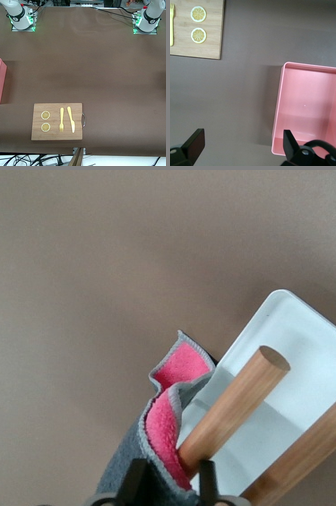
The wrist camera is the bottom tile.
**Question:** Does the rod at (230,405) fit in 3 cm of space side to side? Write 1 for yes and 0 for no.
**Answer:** 1

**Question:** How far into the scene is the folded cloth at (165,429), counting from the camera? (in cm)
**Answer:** That's 16.6 cm.

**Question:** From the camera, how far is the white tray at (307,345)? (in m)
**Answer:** The white tray at (307,345) sits about 0.248 m away.

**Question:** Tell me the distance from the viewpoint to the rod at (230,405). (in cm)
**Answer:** The rod at (230,405) sits about 14.7 cm away.

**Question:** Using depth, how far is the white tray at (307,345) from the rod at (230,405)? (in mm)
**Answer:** ~124 mm

